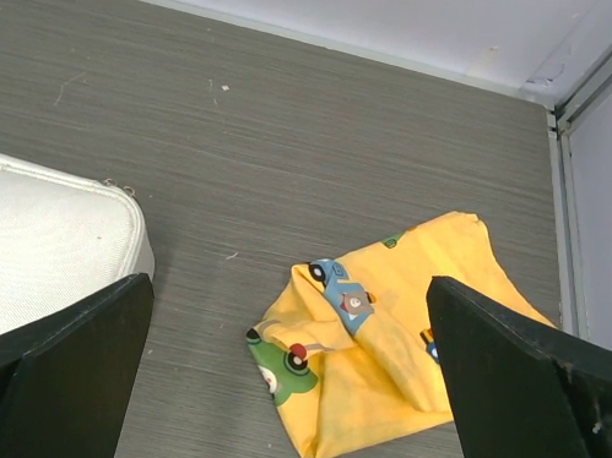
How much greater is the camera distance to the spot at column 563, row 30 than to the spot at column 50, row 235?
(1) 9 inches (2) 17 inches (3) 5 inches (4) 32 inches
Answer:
(1)
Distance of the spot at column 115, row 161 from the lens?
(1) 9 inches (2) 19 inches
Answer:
(2)
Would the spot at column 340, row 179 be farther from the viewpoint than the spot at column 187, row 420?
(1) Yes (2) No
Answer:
(1)
